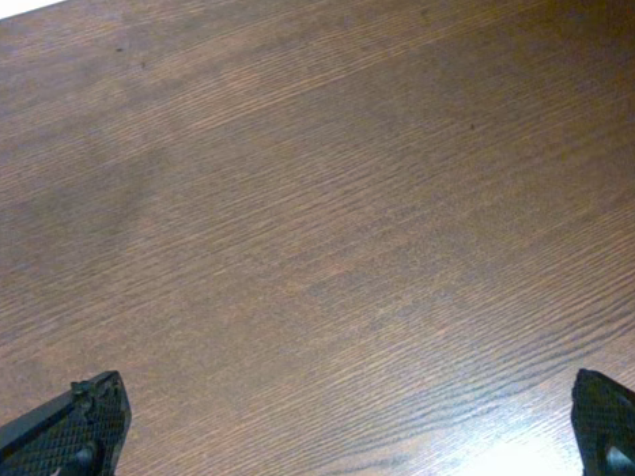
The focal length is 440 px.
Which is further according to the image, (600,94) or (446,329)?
(600,94)

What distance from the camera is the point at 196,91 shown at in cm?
34.5

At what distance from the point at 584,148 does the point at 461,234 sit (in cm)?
13.1

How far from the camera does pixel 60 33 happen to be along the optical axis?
35.2 cm

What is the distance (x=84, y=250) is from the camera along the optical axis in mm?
315

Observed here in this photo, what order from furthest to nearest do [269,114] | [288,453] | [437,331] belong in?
[269,114], [437,331], [288,453]

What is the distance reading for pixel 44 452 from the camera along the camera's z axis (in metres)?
0.075

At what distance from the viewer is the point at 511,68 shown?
1.185 feet

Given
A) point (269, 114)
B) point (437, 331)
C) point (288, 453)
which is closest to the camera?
point (288, 453)

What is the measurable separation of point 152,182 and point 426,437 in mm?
263

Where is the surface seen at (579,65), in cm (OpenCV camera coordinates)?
(22.6, -14.8, 36.5)

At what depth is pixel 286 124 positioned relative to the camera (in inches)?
13.45

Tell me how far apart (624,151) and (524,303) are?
16.0cm

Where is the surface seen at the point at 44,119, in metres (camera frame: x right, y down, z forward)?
(-0.203, -0.089, 0.336)

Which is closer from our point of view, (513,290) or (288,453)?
(288,453)

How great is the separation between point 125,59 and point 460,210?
0.285 m

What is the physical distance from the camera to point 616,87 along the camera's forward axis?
0.362 m

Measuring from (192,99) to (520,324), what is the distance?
0.978 feet

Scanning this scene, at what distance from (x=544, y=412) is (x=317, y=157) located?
0.807 feet

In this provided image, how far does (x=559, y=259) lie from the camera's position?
32.5cm

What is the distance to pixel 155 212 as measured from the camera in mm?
323

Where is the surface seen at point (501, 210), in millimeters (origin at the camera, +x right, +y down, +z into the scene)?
(142, -21, 332)

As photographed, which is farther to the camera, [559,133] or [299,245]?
[559,133]
